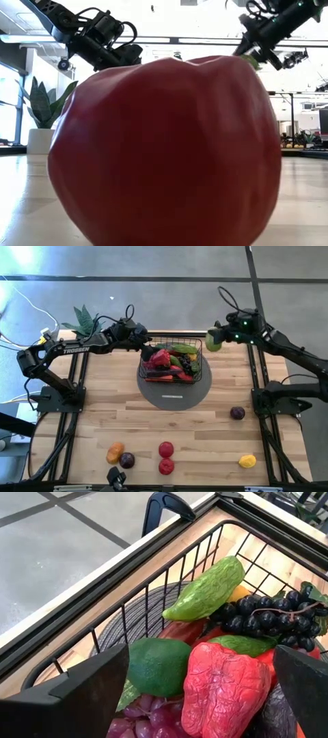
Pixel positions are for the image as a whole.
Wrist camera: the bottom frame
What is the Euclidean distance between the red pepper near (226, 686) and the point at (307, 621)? About 14.7cm.
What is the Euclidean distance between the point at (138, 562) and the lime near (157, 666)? About 23.2cm.
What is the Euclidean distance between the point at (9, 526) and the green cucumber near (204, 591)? About 177.7cm.
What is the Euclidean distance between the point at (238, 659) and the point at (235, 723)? About 4.1cm.
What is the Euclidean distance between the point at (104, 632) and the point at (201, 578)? About 13.7cm.
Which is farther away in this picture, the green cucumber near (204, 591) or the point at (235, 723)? The green cucumber near (204, 591) lies farther out.
